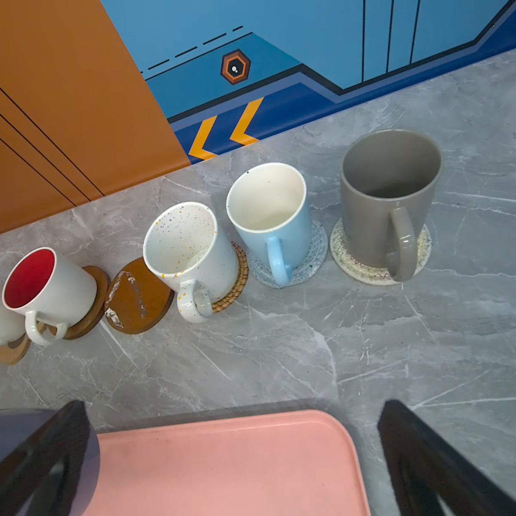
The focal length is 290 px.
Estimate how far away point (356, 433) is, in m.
0.26
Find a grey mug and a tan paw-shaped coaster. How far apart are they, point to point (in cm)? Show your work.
Grey mug: pixel (384, 201), depth ≈ 23.4 cm
Tan paw-shaped coaster: pixel (13, 353), depth ≈ 44.3 cm
Gap across the image ≈ 49.6 cm
Depth gap = 44.3 - 23.4 = 20.9 cm
Total distance = √(gap across the image² + depth gap²) = √(49.6² + 20.9²) = 53.8 cm
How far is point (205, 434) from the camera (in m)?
0.30
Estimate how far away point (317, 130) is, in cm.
47.1
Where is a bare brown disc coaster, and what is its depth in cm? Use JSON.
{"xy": [142, 299], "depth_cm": 40.6}
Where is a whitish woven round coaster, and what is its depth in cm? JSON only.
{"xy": [359, 270], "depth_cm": 33.0}
